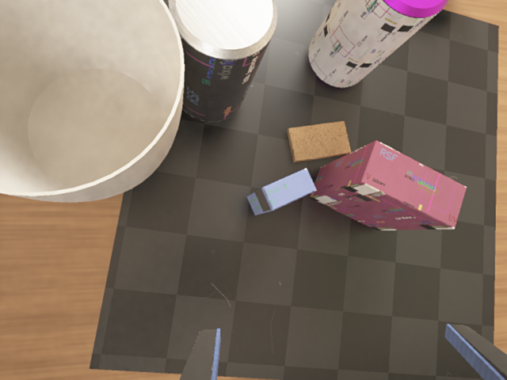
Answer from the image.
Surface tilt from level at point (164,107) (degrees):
73
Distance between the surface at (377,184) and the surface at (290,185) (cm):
6
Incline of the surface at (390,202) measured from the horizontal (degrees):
89
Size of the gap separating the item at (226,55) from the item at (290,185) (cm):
7
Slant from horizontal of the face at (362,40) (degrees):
90
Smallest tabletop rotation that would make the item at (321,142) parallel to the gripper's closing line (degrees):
11
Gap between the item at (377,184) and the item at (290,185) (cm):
2
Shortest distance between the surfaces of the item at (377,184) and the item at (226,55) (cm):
10
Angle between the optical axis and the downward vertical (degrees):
14
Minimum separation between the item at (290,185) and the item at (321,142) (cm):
2
